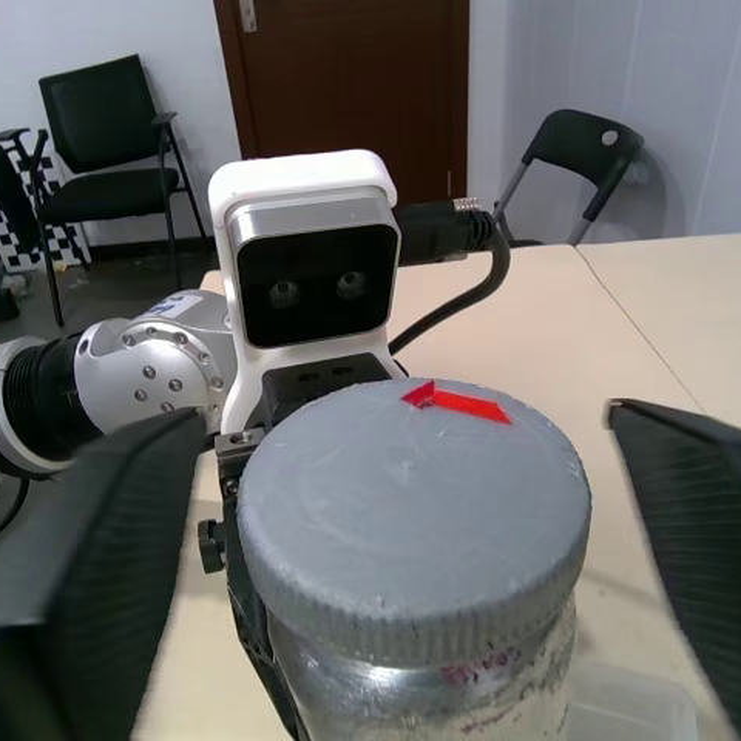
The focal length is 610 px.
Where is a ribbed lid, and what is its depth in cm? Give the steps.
Location: (412, 536)
Edges: (240, 523), (588, 523)
Apparent size = 588 - 240 = 348 px
Actual size ≈ 4.4 cm
Distance from the camera = focal length × actual size / apparent size = 610 × 4.4 / 348 = 7.7 cm
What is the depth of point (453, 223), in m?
0.17
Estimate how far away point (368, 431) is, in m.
0.09
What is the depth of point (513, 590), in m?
0.07
